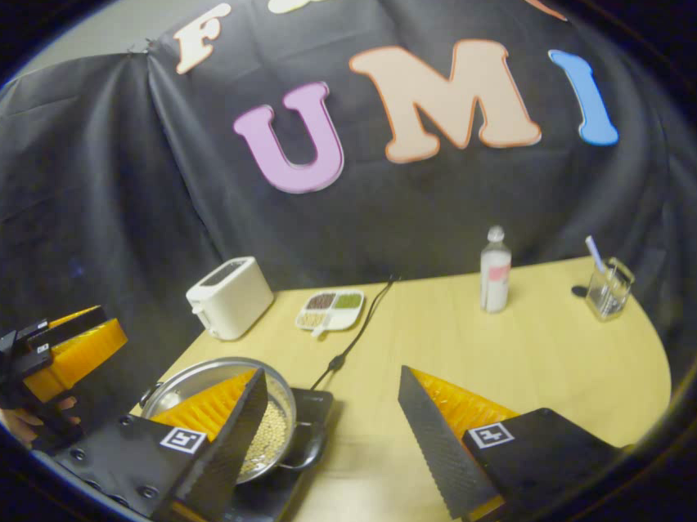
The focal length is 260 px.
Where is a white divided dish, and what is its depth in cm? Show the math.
Pixel: (330, 310)
Edge pixels: (294, 319), (364, 303)
Size in pixels = sqrt((364 - 294)^2 + (319 - 303)^2) = 72 px
Physical size: about 17.0 cm
Depth = focal length * physical size / size in pixels = 260 * 17.0 / 72 = 61.4 cm
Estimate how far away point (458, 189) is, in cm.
53.0
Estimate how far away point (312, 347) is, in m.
0.524
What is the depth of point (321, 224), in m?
0.690
